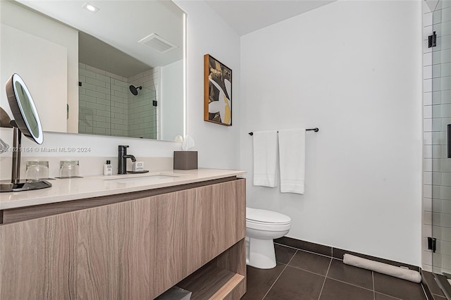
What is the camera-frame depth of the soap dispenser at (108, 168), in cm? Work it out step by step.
Edges: (108, 159), (108, 175)
Real size across the line of sight ≈ 8.9 cm
Size in pixels = 175 - 159 = 16 px
Focal length ≈ 220 px
Distance from the camera = focal length · real size / size in pixels = 220 · 8.9 / 16 = 122.4 cm
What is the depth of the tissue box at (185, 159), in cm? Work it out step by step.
Edges: (173, 160), (198, 160)
Real size across the line of sight ≈ 19.0 cm
Size in pixels = 198 - 173 = 25 px
Distance from the camera = focal length · real size / size in pixels = 220 · 19.0 / 25 = 167.2 cm
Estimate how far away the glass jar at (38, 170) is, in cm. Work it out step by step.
Edges: (25, 170), (48, 170)
Real size across the line of sight ≈ 10.3 cm
Size in pixels = 48 - 25 = 23 px
Distance from the camera = focal length · real size / size in pixels = 220 · 10.3 / 23 = 98.5 cm
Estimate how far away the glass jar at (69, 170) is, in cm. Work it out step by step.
Edges: (59, 169), (79, 169)
Real size across the line of sight ≈ 9.7 cm
Size in pixels = 79 - 59 = 20 px
Distance from the camera = focal length · real size / size in pixels = 220 · 9.7 / 20 = 106.7 cm
